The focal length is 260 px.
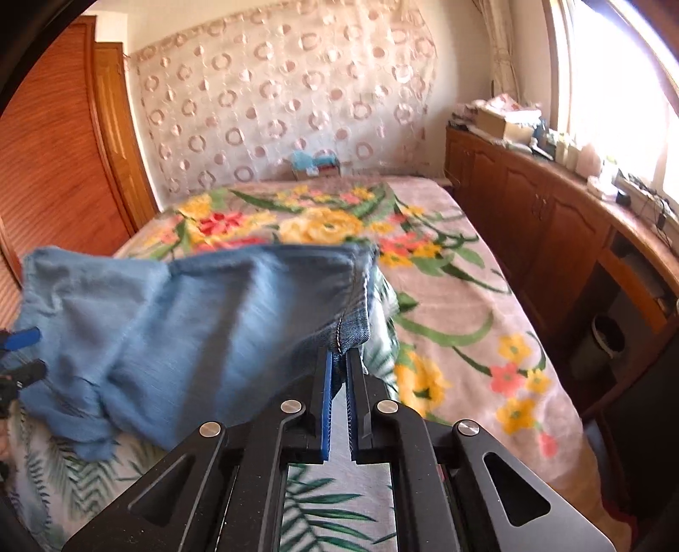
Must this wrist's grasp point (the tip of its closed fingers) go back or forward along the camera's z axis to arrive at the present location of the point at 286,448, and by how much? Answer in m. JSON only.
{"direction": "back", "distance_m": 0.065}

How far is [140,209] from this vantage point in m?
1.69

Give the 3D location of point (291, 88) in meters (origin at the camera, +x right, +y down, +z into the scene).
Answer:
(-0.302, -1.389, 1.415)

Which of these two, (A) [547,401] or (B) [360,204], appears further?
(B) [360,204]

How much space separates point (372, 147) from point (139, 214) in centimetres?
189.8

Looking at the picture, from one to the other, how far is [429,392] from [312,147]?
1.79 metres

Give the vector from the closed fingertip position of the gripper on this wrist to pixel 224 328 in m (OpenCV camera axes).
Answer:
(-0.090, -0.009, 0.072)

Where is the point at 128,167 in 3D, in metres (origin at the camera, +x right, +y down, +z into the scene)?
(-1.624, -0.986, 1.462)

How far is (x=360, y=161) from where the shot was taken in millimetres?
1765

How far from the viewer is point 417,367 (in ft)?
1.63

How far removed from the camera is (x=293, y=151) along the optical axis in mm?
1729

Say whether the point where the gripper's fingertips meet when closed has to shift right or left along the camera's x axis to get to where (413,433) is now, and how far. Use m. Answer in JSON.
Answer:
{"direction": "right", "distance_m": 0.019}

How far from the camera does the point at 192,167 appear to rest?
1720 mm

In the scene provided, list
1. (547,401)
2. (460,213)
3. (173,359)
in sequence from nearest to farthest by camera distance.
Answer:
(173,359), (547,401), (460,213)

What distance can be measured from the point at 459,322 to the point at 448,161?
1.62m

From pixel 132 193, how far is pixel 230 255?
6.937 ft

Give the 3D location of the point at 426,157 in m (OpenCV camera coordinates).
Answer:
(0.662, -1.003, 1.719)

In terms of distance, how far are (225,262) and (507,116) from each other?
5.187 feet

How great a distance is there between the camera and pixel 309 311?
0.704ft

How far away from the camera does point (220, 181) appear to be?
182.4 centimetres

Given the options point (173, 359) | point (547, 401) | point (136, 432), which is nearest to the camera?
point (136, 432)

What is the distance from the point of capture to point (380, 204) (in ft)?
3.47

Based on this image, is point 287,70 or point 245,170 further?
point 245,170

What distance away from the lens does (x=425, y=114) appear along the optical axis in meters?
1.51

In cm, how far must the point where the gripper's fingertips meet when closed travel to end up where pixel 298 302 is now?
10.4

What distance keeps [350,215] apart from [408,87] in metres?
1.24
